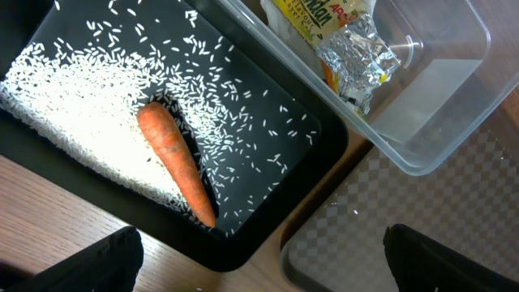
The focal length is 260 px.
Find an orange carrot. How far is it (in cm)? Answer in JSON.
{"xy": [157, 126], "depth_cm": 21.8}
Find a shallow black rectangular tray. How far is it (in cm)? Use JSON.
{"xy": [222, 252], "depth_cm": 28.3}
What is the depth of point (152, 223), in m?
0.252
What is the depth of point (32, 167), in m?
0.205
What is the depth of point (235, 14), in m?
0.155
